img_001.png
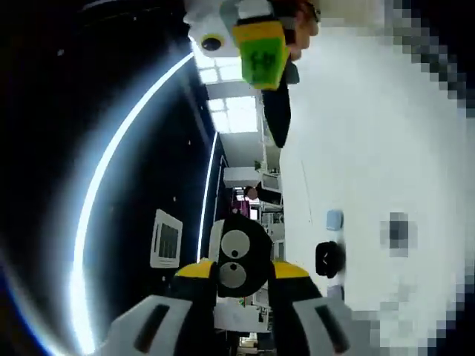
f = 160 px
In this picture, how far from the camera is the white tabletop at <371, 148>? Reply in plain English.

Roughly 0.19 metres.

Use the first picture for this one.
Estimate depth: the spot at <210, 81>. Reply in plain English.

The spot at <210, 81> sits about 4.04 metres away.

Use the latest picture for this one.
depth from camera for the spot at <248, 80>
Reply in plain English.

Depth: 0.08 metres.

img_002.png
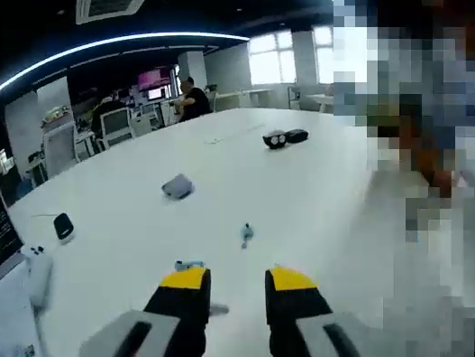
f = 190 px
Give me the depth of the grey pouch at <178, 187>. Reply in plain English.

Roughly 0.34 metres from the viewpoint.

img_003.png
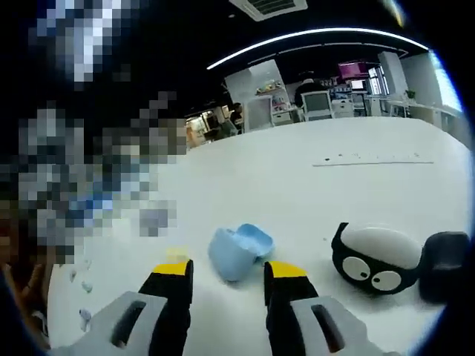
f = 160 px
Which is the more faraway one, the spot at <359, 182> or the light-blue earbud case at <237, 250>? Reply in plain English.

The farther one is the spot at <359, 182>.

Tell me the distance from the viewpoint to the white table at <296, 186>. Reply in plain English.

Estimated at 0.22 metres.

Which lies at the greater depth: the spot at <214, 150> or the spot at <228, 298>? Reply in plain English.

the spot at <214, 150>

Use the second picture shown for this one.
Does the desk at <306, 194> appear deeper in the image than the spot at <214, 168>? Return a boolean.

False

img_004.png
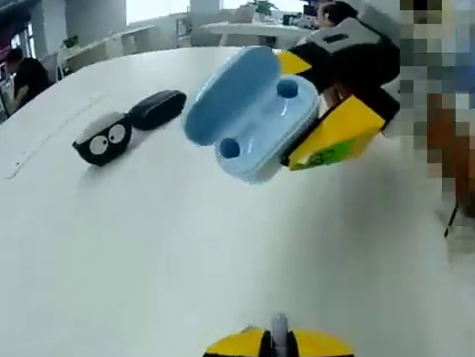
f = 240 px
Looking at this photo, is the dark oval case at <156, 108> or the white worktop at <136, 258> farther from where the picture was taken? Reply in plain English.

the dark oval case

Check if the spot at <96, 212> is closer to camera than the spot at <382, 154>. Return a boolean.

True

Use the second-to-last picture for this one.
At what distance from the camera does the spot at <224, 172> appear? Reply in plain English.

I'd say 0.39 metres.

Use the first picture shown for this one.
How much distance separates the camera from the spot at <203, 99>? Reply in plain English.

It's 4.49 metres away.

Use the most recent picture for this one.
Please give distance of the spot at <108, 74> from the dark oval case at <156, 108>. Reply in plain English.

~0.50 metres

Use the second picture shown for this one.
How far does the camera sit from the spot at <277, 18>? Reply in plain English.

Roughly 3.24 metres from the viewpoint.

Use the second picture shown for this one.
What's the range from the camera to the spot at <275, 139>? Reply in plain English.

It's 0.50 metres away.

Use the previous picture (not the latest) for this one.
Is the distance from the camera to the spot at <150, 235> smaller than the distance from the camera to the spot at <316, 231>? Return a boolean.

False

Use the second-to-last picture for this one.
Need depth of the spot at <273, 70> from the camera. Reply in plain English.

The depth is 2.87 metres.

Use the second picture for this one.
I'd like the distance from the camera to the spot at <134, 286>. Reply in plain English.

I'd estimate 0.18 metres.

